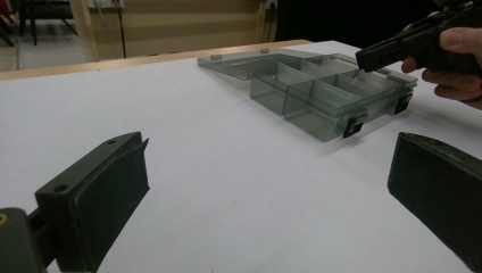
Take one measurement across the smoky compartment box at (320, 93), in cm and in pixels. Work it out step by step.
Physical size: about 29.7 cm
Edges: (207, 57), (384, 114)
Apparent size = sqrt((384 - 207)^2 + (114 - 57)^2) = 186 px
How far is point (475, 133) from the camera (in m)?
0.309
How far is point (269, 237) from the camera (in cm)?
16.3
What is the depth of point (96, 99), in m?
0.293
